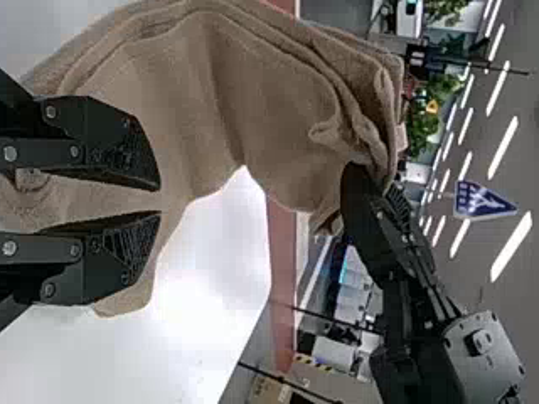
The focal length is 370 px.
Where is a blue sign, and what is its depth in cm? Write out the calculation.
Location: (480, 204)
Edges: (455, 198), (516, 207)
Apparent size = sqrt((516 - 455)^2 + (207 - 198)^2) = 62 px
Real size ≈ 48.6 cm
Depth = focal length * real size / apparent size = 370 * 48.6 / 62 = 290.0 cm
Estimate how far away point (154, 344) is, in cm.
41.0
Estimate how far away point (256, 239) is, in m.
0.65
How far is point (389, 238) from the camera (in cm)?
24.4
